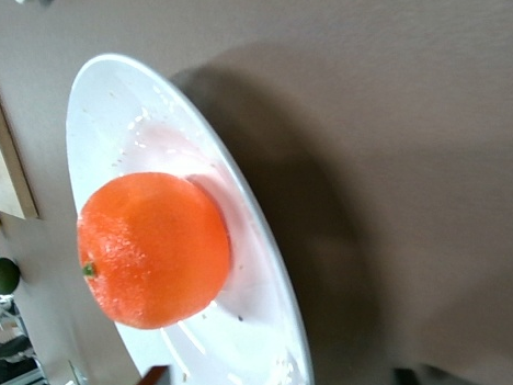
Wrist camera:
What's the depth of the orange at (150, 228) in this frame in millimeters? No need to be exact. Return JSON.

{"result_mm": 175}

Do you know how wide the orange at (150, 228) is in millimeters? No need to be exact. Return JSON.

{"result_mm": 64}

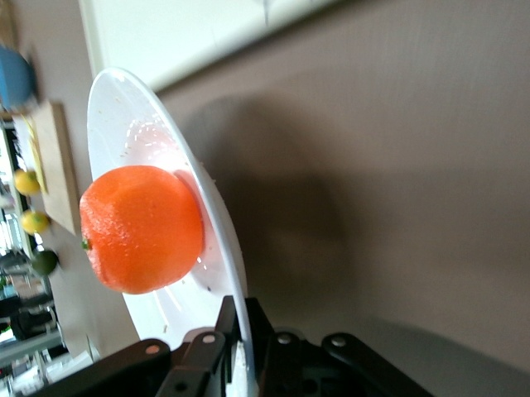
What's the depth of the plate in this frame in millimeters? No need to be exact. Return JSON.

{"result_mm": 213}

